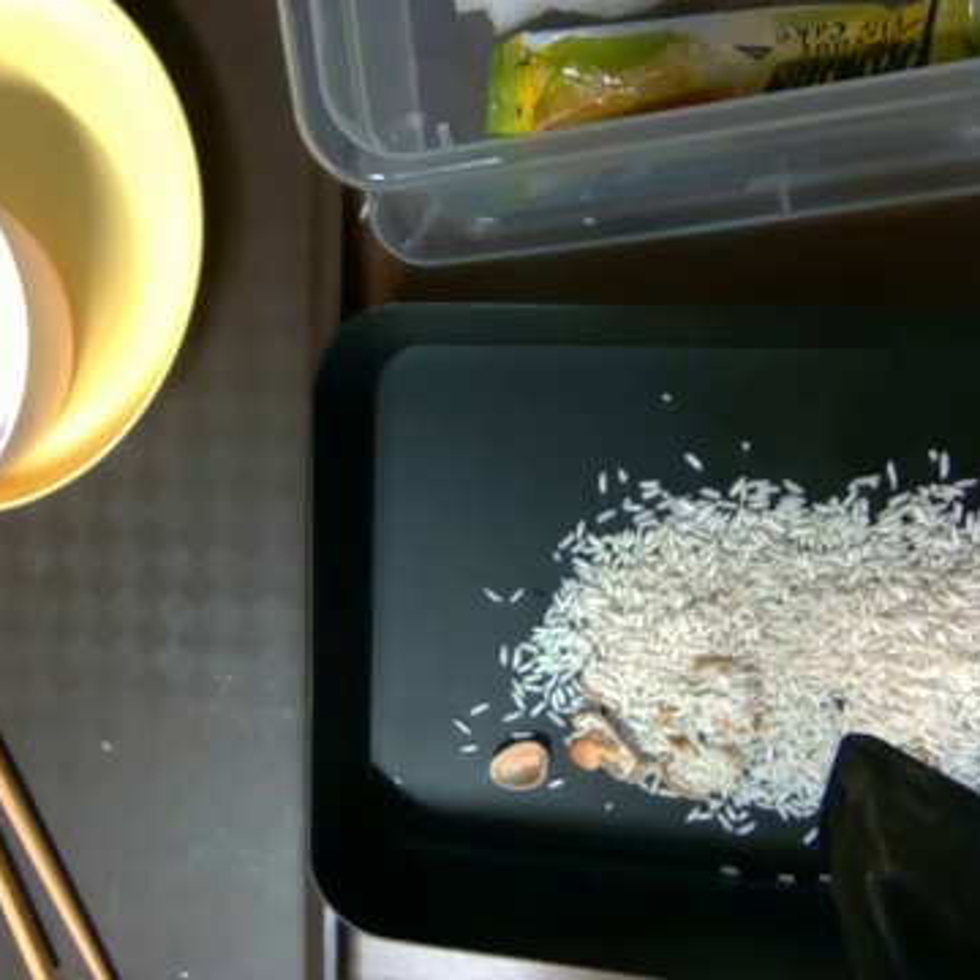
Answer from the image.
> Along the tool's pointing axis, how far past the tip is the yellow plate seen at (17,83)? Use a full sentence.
Counting only the direction the gripper points, the yellow plate seen at (17,83) is ahead of the jaw tips by 25.0 cm.
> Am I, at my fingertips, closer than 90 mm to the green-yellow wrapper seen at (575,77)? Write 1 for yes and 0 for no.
0
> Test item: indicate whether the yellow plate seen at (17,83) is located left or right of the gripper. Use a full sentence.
The yellow plate seen at (17,83) lies to the gripper's left.
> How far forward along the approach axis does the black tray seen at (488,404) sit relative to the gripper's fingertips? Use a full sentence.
The forward distance from the fingertips along the gripper's pointing direction to the black tray seen at (488,404) is 18.9 cm.
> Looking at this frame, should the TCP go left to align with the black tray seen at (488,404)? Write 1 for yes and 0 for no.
0
